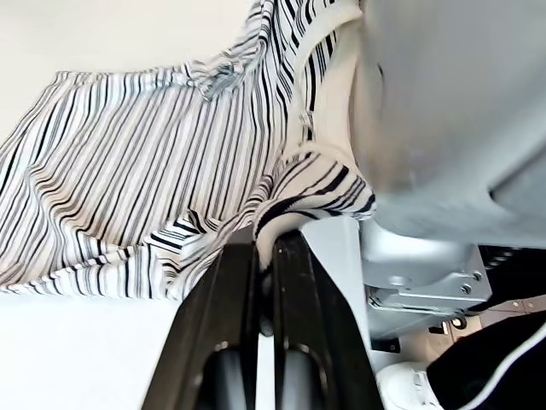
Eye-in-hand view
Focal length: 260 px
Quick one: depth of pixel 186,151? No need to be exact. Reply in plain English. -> Pixel 186,151 sits 264 mm from the camera.
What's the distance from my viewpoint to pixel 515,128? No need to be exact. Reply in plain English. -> Looking through the camera, pixel 515,128 is about 104 mm away.
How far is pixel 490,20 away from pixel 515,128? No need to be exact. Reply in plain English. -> Pixel 490,20 and pixel 515,128 sit about 45 mm from each other.
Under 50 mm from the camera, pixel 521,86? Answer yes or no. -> No
